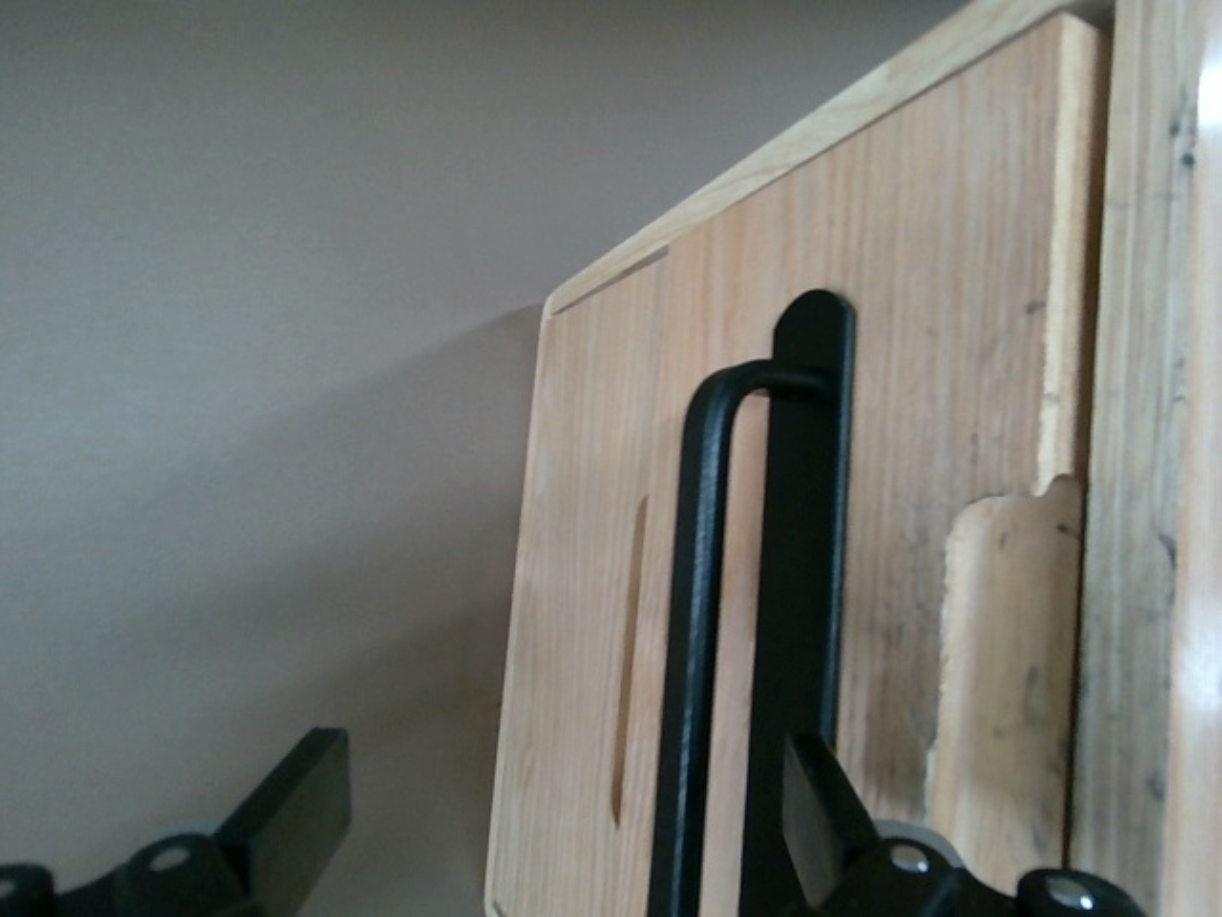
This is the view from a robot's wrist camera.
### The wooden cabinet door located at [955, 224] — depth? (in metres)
0.154

